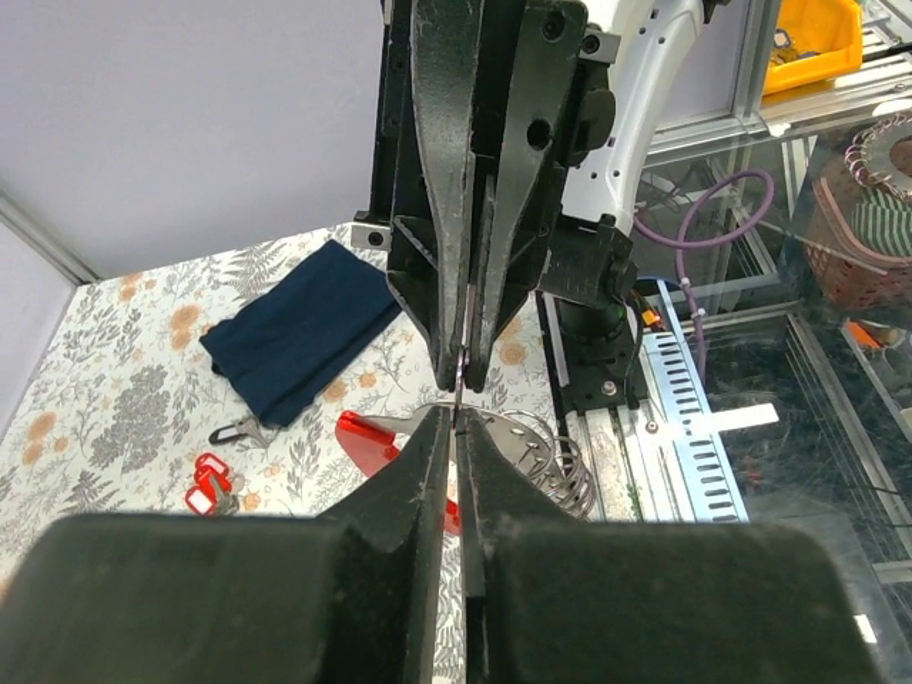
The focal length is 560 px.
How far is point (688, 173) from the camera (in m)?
0.70
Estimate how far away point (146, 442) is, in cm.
64.5
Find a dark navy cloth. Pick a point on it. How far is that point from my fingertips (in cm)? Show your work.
Where the fingertips would meet: pixel (445, 419), depth ≈ 14.9 cm
Dark navy cloth: pixel (295, 335), depth ≈ 65.2 cm
Forward = object depth − fingertip depth = 65.2 − 14.9 = 50.3 cm
Right of the fingertips ≈ -18.9 cm
Down from the fingertips ≈ -3.5 cm
Distance = √(forward² + right² + down²) = √(50.3² + (-18.9)² + (-3.5)²) = 53.8 cm
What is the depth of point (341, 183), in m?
0.80
